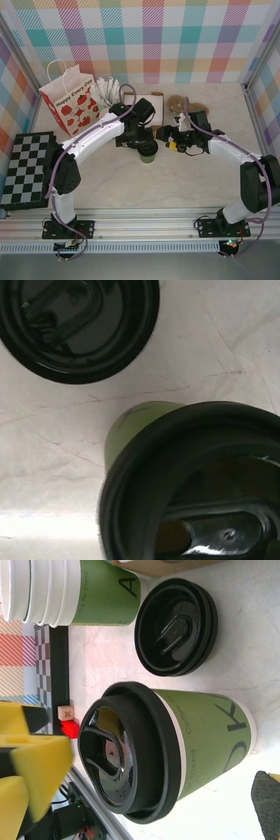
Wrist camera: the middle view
Before grasping the loose black lid seen at (73, 298), what lateral and vertical alignment move is needed?
Answer: 0.014 metres left, 0.055 metres up.
from the fingertips, is the takeout coffee seen at (215, 524) under 0.085 metres away
Answer: Yep.
Give the along-axis distance from the fingertip plane to the loose black lid seen at (73, 298).
Answer: 0.135 metres.
